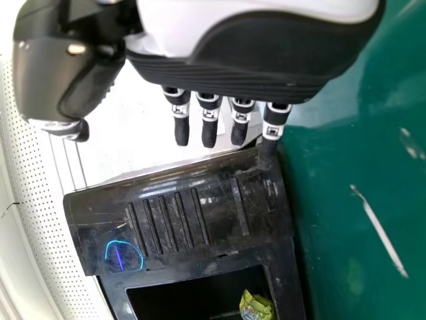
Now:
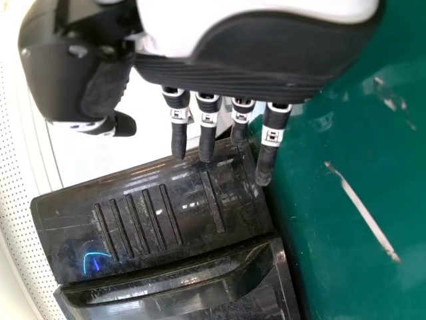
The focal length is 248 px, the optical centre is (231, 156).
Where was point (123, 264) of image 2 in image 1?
[152, 259]
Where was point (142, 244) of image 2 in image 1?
[171, 242]
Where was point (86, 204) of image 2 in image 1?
[119, 202]
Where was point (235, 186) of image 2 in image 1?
[262, 193]
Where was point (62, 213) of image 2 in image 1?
[95, 209]
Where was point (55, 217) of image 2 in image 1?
[88, 213]
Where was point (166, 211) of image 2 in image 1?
[195, 213]
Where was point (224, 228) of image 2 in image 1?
[249, 231]
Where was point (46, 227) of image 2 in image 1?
[78, 222]
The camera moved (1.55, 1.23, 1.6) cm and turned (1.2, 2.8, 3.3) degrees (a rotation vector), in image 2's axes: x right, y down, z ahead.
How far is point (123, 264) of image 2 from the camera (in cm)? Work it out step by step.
Match in image 1: (152, 259)
Lens distortion: too large to triangulate
Estimated depth ≈ 19.9 cm
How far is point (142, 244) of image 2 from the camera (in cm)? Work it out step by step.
Match in image 1: (171, 242)
Lens distortion: too large to triangulate
Estimated depth ≈ 20.3 cm
